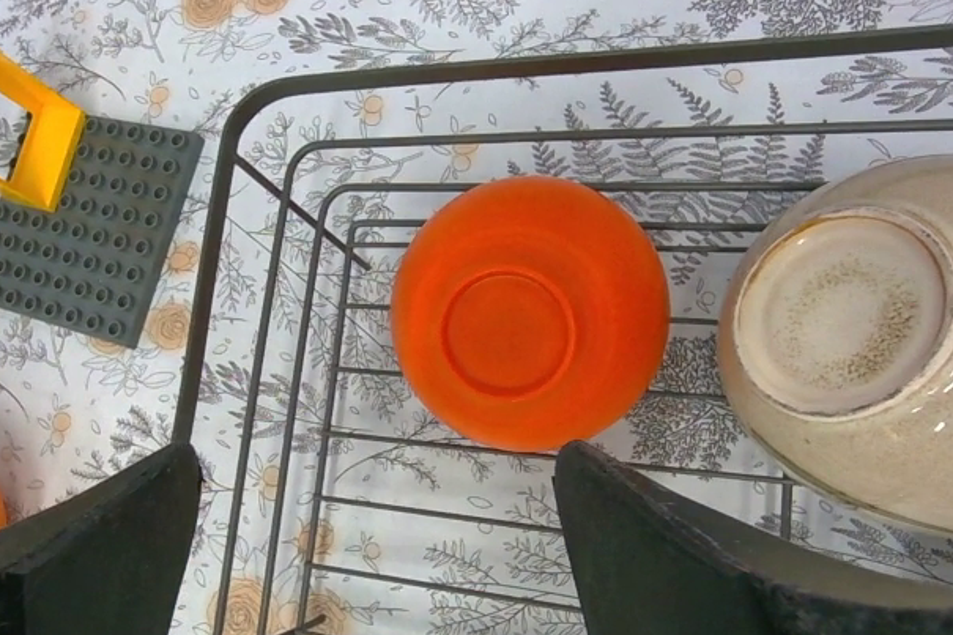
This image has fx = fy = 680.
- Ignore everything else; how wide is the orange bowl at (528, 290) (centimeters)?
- approximately 10.1 centimeters
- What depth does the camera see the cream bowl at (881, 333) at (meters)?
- approximately 0.177 meters
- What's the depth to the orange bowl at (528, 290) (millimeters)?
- approximately 231 millimeters
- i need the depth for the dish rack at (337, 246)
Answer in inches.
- approximately 12.7 inches
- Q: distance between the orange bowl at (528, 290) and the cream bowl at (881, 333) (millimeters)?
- approximately 99 millimeters
